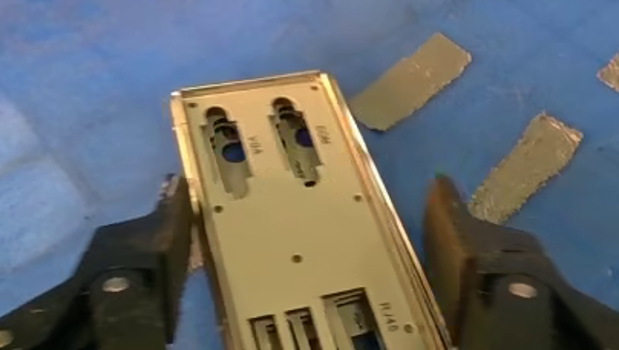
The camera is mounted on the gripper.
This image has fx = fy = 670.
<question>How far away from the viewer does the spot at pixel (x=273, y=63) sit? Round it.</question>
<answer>It's 20 cm away.</answer>
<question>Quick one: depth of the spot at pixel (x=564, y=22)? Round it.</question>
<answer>Approximately 22 cm.</answer>
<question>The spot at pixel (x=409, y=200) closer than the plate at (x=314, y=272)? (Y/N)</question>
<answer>N</answer>
